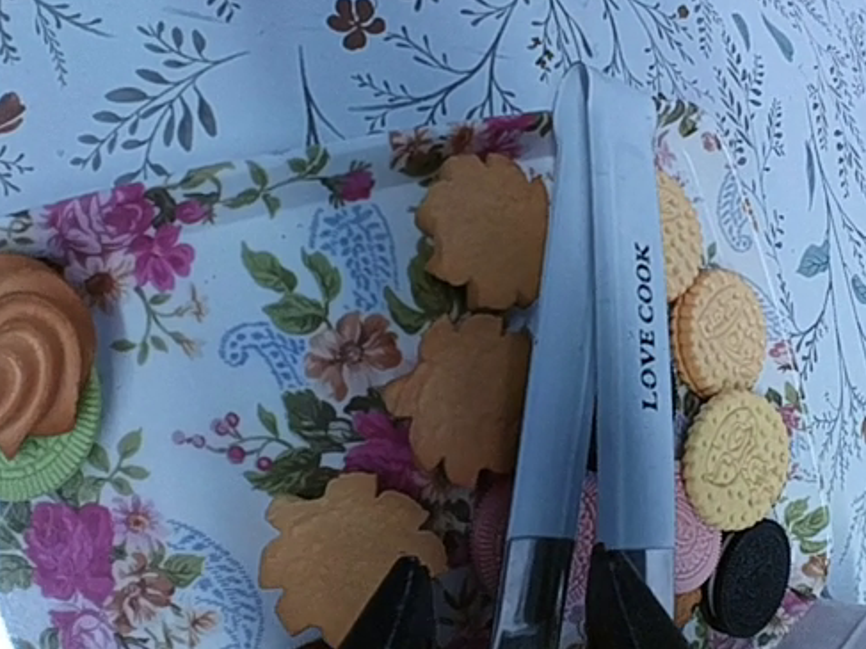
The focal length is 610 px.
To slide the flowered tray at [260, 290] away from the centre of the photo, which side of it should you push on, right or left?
Right.
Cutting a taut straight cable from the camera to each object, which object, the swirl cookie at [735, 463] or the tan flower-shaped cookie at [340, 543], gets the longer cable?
The swirl cookie.
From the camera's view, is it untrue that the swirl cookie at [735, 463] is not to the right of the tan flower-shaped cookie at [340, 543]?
Yes.
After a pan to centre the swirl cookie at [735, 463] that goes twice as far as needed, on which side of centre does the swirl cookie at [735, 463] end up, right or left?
Left.
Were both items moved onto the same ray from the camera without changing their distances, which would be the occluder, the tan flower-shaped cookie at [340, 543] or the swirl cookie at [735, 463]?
The tan flower-shaped cookie.
